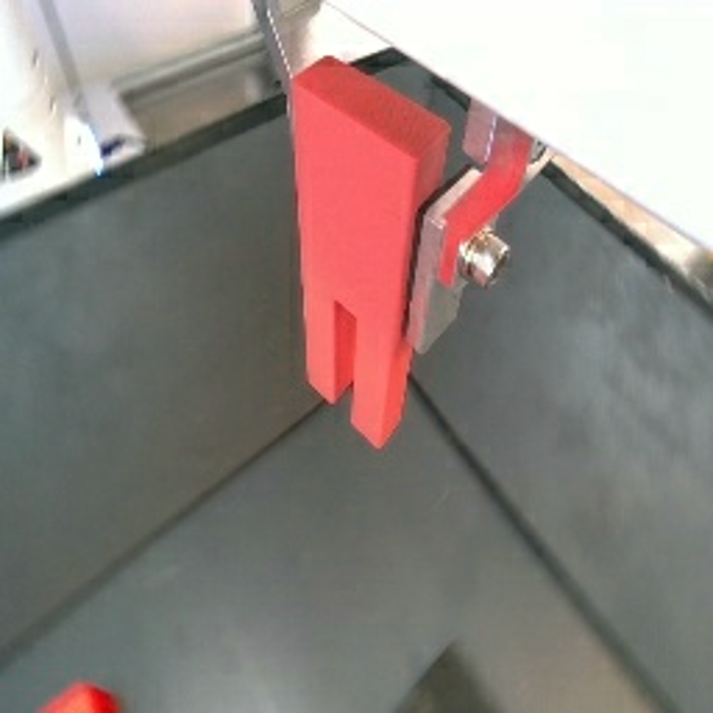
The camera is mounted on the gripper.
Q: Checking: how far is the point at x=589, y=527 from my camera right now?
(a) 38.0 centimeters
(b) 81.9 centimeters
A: (a)
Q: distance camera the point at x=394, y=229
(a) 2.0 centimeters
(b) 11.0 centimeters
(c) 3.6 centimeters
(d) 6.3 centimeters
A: (b)
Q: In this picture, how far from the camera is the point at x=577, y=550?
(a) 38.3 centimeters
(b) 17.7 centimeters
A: (a)
